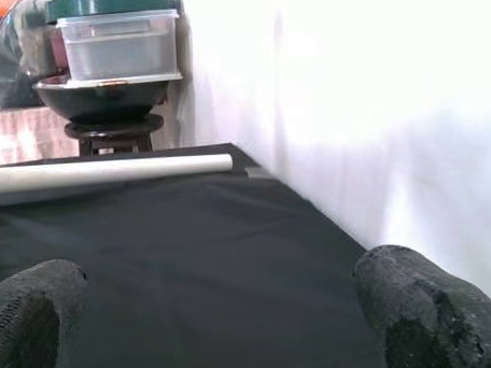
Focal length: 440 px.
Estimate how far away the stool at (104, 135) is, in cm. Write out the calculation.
Actual size ≈ 21.1 cm
Edge pixels: (73, 138), (151, 132)
Apparent size = √((151 - 73)² + (138 - 132)²) = 78 px
Distance = focal length · actual size / apparent size = 440 · 21.1 / 78 = 119.0 cm
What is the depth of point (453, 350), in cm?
6.7
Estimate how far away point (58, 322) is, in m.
0.082
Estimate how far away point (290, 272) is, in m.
0.397
